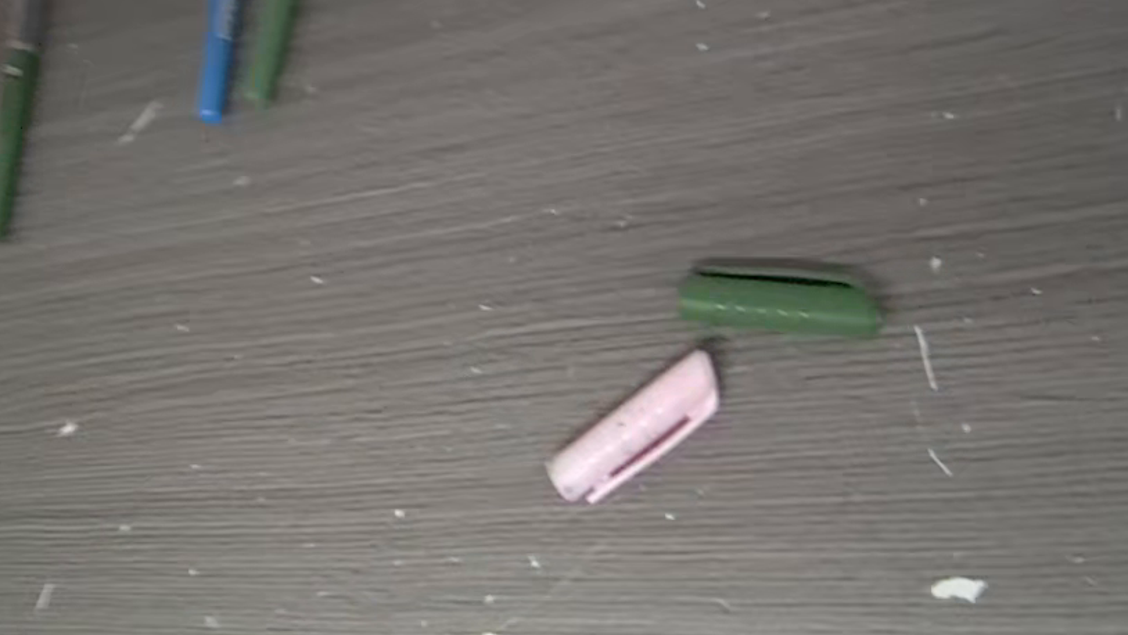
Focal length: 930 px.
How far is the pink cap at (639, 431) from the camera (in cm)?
26.7
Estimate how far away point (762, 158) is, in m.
0.291
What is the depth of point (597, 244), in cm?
30.4
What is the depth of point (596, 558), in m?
0.282
